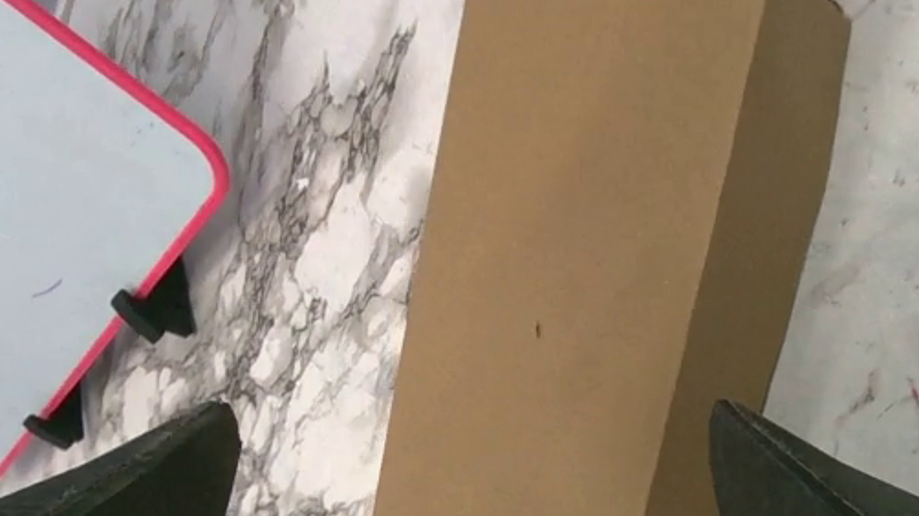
### Align with the box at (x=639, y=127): left or right?
Right, judging by the image.

### Give the along-axis distance from the fingertip plane to the box.
The box is 74 millimeters ahead.

